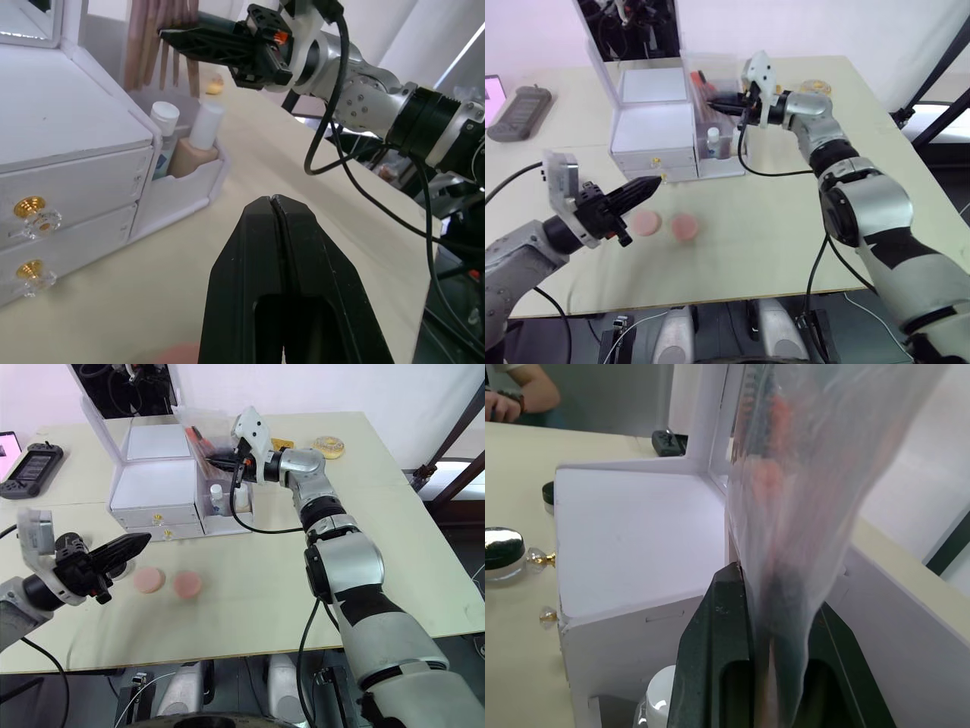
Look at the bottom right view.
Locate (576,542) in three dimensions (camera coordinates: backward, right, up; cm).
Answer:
(-16.0, -8.4, 0.1)

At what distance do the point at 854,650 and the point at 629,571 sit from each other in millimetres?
116

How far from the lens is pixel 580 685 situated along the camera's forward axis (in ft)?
0.472

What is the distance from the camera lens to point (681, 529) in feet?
0.625

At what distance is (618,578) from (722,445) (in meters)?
0.170

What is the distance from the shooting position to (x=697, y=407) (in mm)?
247

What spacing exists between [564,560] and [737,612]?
118 mm

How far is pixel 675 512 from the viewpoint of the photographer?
20.7cm

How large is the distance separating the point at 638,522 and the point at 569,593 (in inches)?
2.69

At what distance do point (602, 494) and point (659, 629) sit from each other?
11.2 centimetres

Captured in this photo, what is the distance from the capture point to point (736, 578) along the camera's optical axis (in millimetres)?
77

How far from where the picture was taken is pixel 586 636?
0.413 feet

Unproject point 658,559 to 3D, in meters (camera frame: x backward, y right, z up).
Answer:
(-0.162, -0.039, -0.008)

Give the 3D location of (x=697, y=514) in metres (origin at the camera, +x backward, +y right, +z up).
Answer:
(-0.210, -0.023, 0.021)

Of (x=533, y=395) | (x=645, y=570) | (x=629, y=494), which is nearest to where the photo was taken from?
(x=645, y=570)

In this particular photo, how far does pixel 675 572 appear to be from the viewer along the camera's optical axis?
15.6cm

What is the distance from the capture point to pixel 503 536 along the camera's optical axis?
26.9 centimetres

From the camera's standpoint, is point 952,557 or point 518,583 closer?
point 518,583

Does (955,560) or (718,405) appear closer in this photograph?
(718,405)

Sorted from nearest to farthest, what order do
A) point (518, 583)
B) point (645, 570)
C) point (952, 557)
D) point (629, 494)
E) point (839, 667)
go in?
point (839, 667)
point (645, 570)
point (629, 494)
point (518, 583)
point (952, 557)

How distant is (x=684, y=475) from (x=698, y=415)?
51 mm

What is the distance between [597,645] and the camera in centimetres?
13.2

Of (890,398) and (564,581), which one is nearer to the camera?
(890,398)
